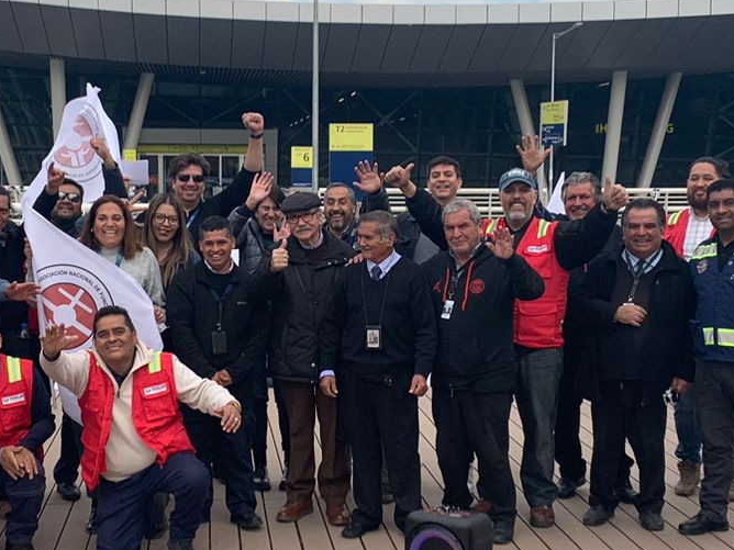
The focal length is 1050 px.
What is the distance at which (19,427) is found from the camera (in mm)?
4626

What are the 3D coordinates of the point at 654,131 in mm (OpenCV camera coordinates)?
(10359, -5174, 38400)

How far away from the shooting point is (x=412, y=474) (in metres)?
5.12

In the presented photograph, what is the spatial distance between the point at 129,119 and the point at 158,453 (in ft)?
111

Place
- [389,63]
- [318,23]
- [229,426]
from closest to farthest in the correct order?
[229,426]
[318,23]
[389,63]

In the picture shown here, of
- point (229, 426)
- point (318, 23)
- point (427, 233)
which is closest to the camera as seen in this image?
point (229, 426)

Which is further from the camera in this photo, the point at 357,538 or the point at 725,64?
the point at 725,64

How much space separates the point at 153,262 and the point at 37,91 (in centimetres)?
3260

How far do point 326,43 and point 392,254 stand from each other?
94.3 ft

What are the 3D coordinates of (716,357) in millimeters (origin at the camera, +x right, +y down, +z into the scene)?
(1687, 400, 5093)

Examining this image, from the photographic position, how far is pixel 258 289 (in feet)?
16.9

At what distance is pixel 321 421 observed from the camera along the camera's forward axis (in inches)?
213

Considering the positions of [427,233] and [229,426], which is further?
[427,233]

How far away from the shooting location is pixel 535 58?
34.5 metres

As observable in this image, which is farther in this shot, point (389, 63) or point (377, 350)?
point (389, 63)

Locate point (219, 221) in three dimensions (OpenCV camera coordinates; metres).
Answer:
(-0.73, -0.26, 5.19)

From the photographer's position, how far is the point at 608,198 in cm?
552

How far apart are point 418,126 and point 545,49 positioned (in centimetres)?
698

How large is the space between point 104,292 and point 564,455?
276cm

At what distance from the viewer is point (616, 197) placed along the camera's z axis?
18.4ft

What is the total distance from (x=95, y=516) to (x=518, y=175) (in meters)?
2.83

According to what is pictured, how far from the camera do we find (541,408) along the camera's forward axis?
532 centimetres

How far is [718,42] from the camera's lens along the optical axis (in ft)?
112
